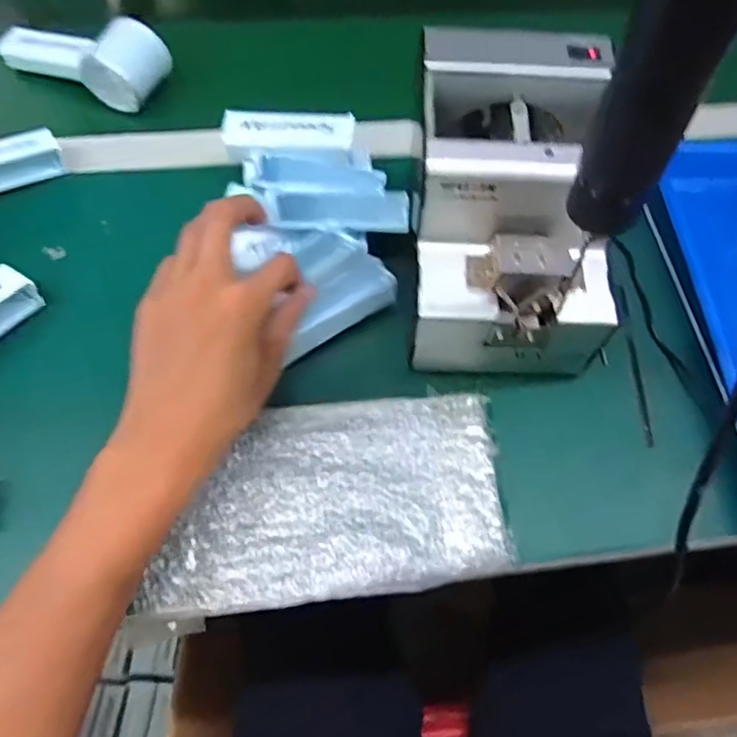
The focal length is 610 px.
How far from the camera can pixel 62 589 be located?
31.1cm

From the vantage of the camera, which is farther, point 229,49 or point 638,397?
point 229,49

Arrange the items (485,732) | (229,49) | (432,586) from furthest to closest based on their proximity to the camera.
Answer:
(229,49) → (485,732) → (432,586)

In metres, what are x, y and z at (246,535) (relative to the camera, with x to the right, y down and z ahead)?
(-0.072, 0.100, 0.380)

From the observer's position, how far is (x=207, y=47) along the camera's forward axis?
73.2 centimetres

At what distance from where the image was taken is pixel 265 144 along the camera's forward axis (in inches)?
18.32

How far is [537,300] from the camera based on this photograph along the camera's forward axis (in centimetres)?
35.8

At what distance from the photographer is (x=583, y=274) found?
37.6 cm

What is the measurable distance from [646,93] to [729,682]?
0.90m

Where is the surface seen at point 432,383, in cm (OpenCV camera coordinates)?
(4.6, 0.9, 42.7)

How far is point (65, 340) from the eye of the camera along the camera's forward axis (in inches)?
19.07

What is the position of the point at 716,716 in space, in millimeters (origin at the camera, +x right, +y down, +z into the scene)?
(481, 475, 834)

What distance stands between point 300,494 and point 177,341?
0.13 metres

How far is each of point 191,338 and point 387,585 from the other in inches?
7.13

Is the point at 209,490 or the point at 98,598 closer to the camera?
the point at 98,598

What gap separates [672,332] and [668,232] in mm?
87

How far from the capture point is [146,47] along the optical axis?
521 mm

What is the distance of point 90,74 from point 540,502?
0.51 meters

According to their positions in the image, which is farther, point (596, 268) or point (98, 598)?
point (596, 268)

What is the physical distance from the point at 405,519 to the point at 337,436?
0.228 feet

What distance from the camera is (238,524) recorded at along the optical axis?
0.38 meters

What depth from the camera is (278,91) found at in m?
0.76

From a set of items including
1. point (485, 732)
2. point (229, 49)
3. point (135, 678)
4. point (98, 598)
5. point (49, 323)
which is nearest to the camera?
point (98, 598)
